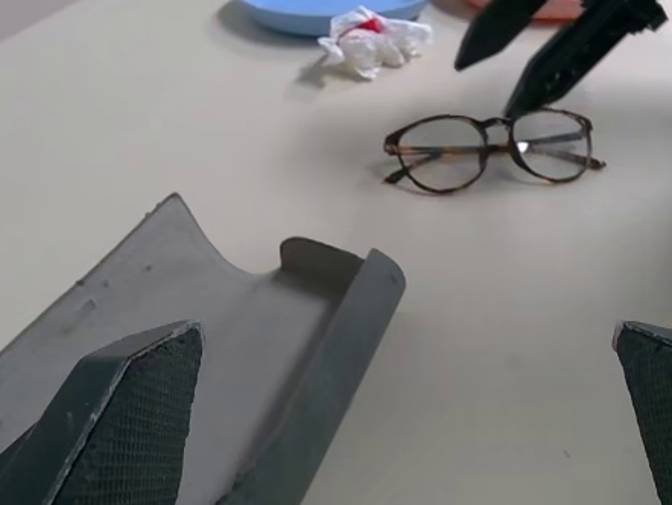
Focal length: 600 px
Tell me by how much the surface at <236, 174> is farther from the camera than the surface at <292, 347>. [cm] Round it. 11
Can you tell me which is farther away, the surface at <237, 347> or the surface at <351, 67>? surface at <351, 67>
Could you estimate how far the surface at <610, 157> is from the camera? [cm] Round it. 36
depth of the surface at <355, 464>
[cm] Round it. 21
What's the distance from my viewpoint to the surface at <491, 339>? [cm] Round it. 25
